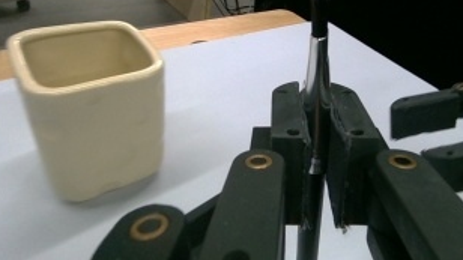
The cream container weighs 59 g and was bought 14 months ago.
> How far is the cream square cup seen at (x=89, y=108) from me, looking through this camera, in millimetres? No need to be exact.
192
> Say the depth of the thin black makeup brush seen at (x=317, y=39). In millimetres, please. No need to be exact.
92
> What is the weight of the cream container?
The cream container weighs 59 g.
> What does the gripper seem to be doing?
Gripping a thin black stick-like object
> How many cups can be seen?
There is one cup in view.
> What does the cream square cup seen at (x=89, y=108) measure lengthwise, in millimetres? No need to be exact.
124
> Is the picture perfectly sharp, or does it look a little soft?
The picture looks a little soft and grainy.
